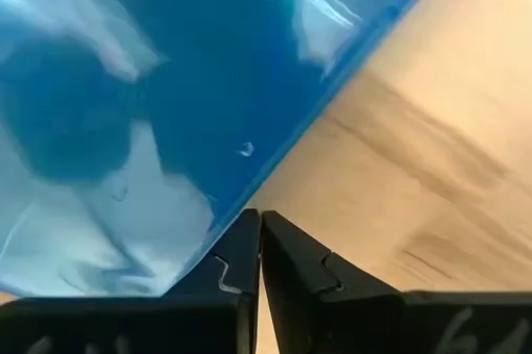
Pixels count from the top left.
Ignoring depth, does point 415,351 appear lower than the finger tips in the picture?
Yes.

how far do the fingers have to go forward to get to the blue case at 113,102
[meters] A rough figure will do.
0.01 meters along the approach axis.

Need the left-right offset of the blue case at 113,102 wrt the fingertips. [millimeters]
Looks like 48 millimeters left.

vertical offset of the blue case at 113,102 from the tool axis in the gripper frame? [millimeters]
Move the gripper 38 millimeters up.

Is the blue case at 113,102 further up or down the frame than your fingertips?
In the frame, the blue case at 113,102 appears further up.

